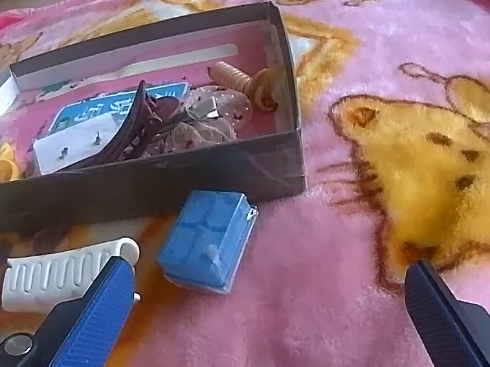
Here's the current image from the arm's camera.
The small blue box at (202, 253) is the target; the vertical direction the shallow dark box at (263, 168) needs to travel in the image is down.
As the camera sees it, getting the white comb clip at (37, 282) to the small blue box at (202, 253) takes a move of 7.9 cm to the right, 1.8 cm up and 0.6 cm forward.
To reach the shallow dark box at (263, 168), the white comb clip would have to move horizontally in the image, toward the right.
